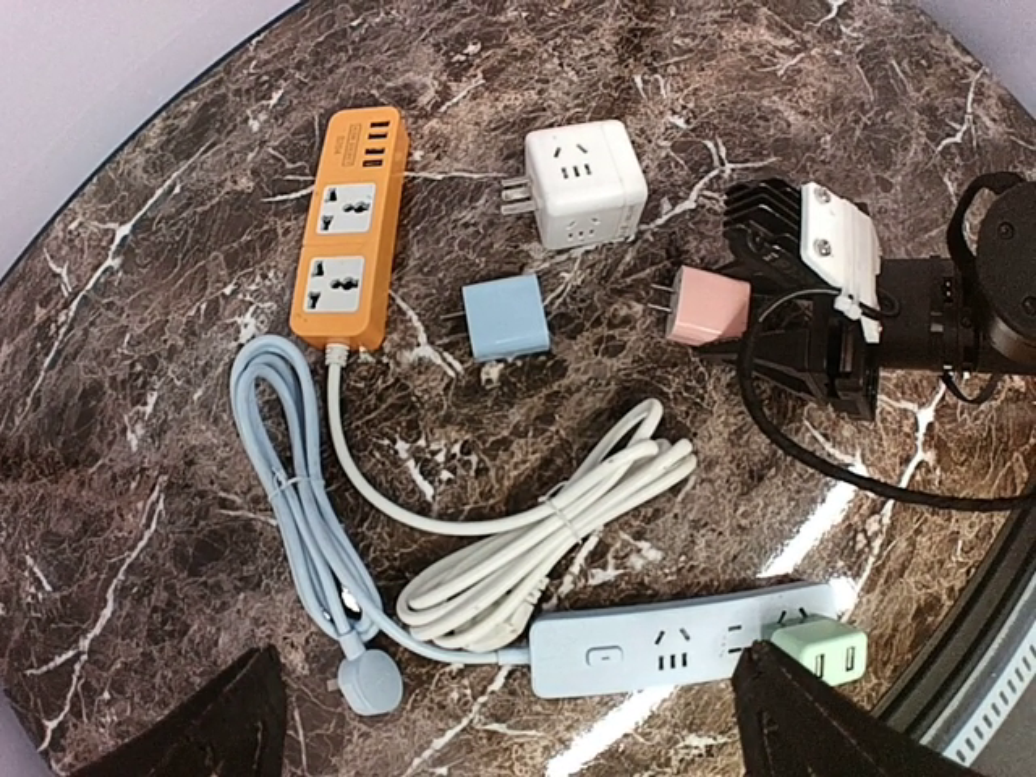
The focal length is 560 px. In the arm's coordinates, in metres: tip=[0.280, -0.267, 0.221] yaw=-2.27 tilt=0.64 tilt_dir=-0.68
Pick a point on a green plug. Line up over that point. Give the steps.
Green plug: at (829, 646)
Where the gripper would land: (521, 580)
Gap right in the picture ≈ 0.144 m
Gap up in the picture ≈ -0.039 m
Picture right, in the arm's axes = (cos(yaw), sin(yaw)) = (cos(-2.27), sin(-2.27)) = (-0.644, -0.765)
Picture up, in the arm's axes = (-sin(yaw), cos(yaw)) = (0.765, -0.644)
Move = gap right × picture right + gap up × picture up = 0.144 × (-0.644, -0.765) + (-0.039) × (0.765, -0.644) = (-0.123, -0.085) m
Goal = tip + move = (0.280, -0.267) + (-0.123, -0.085) = (0.157, -0.352) m
Distance to move = √((-0.123)² + (-0.085)²) = 0.150 m
Already lined up (within 0.02 m)? 0.150 ≥ 0.02, so no
